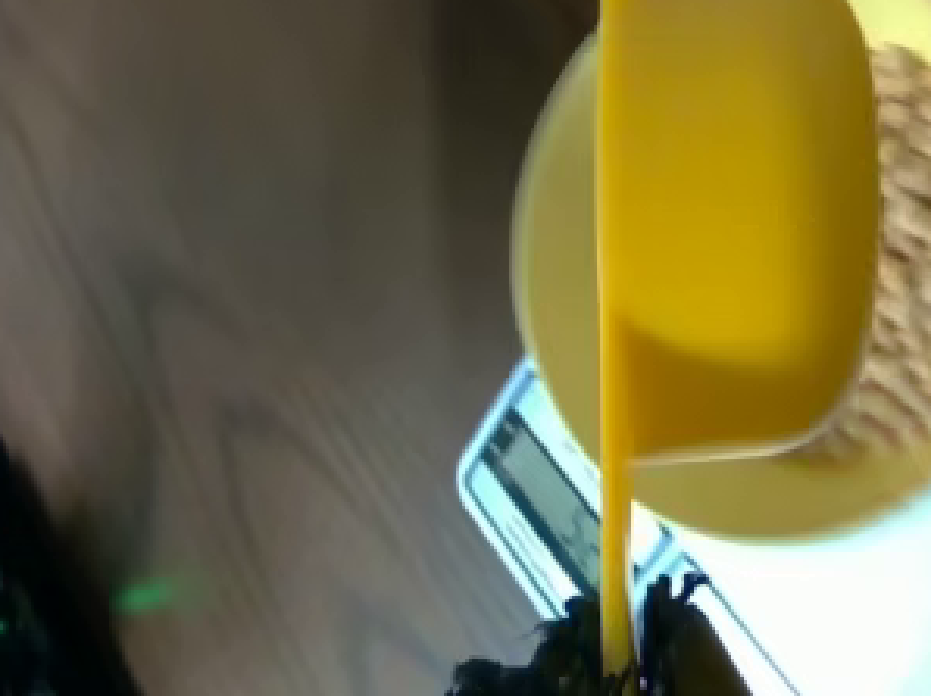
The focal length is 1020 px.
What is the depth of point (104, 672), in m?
0.501
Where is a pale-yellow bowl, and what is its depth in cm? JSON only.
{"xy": [791, 494], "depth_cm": 21.6}
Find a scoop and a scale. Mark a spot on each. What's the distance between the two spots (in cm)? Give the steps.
Scoop: at (738, 163), depth: about 10.3 cm
Scale: at (882, 622), depth: about 24.2 cm
Difference across the image: about 10.1 cm
Depth difference = 24.2 - 10.3 = 13.9 cm
Straight-line distance = sqrt(difference across the image^2 + depth difference^2) = sqrt(10.1^2 + 13.9^2) = 17.2 cm
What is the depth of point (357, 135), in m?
0.387
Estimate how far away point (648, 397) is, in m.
0.099
